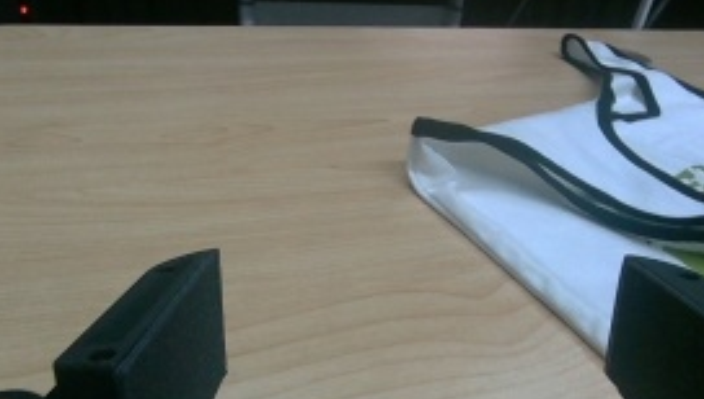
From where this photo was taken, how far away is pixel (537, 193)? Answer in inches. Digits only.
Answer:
11.2
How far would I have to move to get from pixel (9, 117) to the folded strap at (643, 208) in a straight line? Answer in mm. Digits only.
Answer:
329
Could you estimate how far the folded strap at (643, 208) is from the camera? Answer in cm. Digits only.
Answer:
27.8
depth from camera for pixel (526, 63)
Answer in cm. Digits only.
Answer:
49.0
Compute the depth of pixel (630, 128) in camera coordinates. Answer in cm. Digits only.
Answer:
37.5
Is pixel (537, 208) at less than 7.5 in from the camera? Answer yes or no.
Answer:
no
